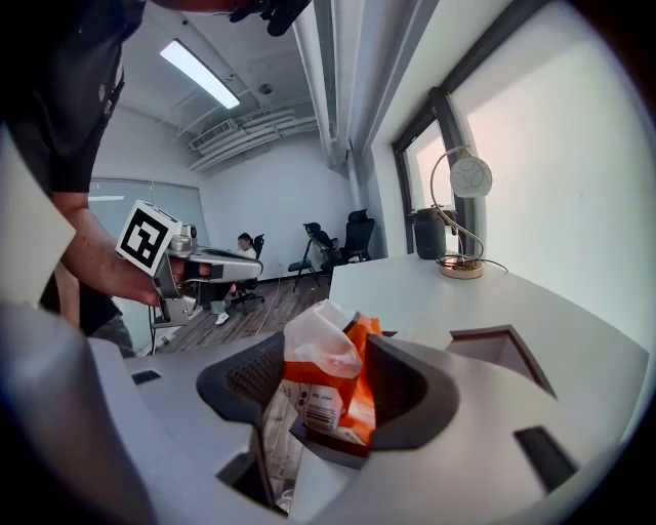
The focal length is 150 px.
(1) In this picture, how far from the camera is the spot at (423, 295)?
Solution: 0.38 m.
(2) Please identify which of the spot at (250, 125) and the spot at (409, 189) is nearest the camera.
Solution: The spot at (409, 189).
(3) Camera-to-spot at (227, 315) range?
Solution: 2.04 m.
